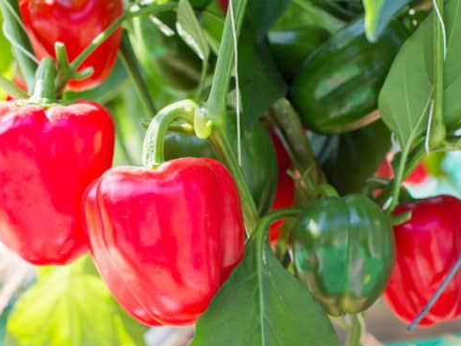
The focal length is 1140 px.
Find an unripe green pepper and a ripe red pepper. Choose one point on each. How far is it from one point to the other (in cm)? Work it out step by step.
Unripe green pepper: at (344, 252), depth ≈ 66.3 cm
Ripe red pepper: at (41, 174), depth ≈ 66.2 cm
Difference across the image ≈ 18.3 cm
Depth difference = 66.3 - 66.2 = 0.1 cm
Straight-line distance = √(difference across the image² + depth difference²) = √(18.3² + 0.1²) = 18.3 cm
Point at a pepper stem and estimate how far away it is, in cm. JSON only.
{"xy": [162, 128], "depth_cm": 62.7}
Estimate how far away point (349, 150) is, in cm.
79.9
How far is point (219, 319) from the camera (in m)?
0.627
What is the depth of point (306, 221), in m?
0.670
